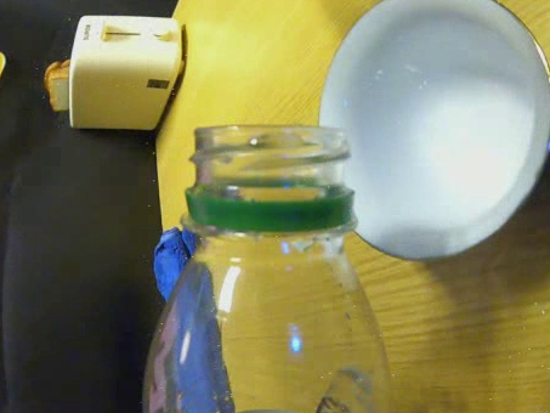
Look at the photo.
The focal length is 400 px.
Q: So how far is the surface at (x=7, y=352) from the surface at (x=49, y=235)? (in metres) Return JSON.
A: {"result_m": 0.172}
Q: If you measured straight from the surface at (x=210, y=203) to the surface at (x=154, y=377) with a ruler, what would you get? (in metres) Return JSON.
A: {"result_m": 0.049}
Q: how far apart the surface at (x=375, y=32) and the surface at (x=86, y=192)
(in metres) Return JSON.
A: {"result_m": 0.452}
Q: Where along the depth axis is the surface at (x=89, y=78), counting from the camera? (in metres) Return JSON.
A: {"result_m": 0.404}
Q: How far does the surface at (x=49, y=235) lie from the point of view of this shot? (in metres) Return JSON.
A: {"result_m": 0.415}
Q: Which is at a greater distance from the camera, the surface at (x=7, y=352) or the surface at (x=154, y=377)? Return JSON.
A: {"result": "surface at (x=7, y=352)"}
